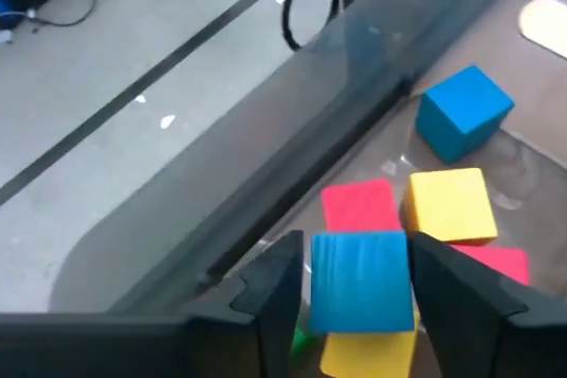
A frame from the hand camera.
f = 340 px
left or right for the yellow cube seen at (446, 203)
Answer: Right
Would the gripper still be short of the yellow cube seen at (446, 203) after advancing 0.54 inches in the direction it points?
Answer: Yes
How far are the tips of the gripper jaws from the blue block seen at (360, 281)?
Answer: ~11 millimeters
